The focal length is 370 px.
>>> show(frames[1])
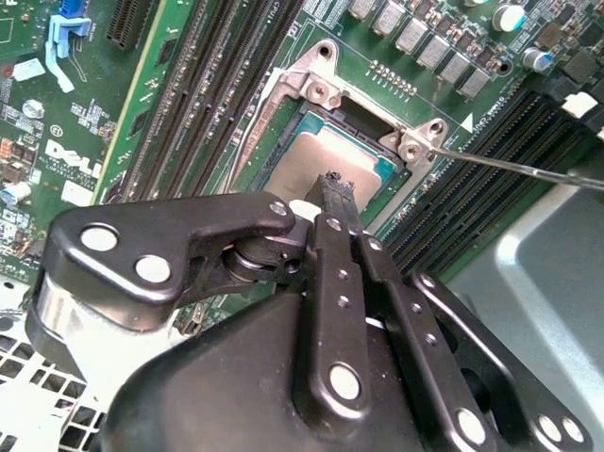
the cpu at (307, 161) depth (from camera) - 0.157 m.
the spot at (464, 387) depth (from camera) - 0.075 m.
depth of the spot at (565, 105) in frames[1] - 0.134 m.
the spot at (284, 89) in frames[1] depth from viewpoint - 0.148 m.
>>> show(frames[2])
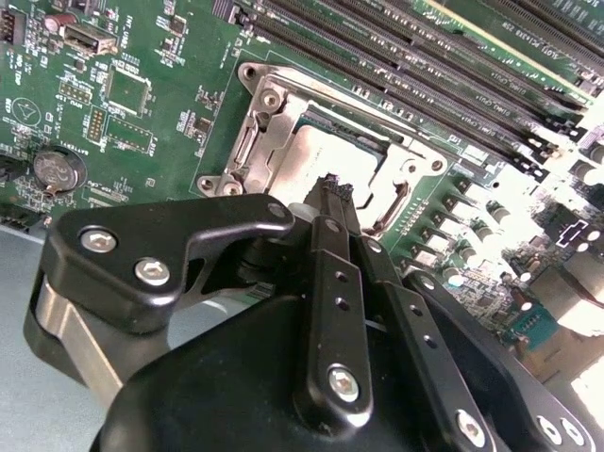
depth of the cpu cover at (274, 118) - 0.157 m.
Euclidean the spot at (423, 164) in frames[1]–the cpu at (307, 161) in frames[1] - 0.051 m.
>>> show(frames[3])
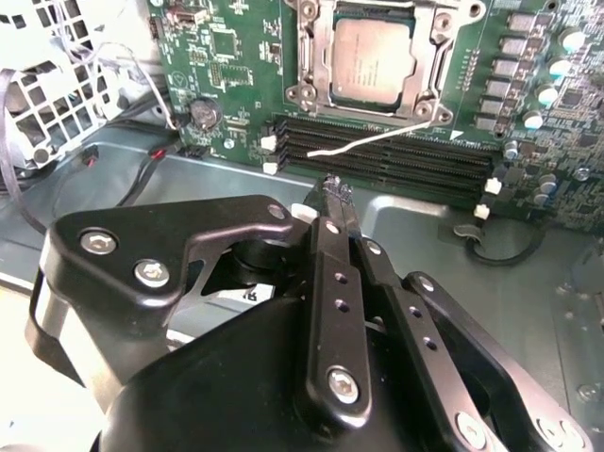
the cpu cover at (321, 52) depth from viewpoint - 0.208 m.
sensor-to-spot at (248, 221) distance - 0.105 m.
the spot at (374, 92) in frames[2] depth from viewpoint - 0.156 m.
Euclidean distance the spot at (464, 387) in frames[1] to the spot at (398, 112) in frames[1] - 0.111 m.
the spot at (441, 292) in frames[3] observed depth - 0.118 m.
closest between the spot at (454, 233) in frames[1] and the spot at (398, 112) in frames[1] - The spot at (398, 112) in frames[1].
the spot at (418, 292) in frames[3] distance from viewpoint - 0.112 m.
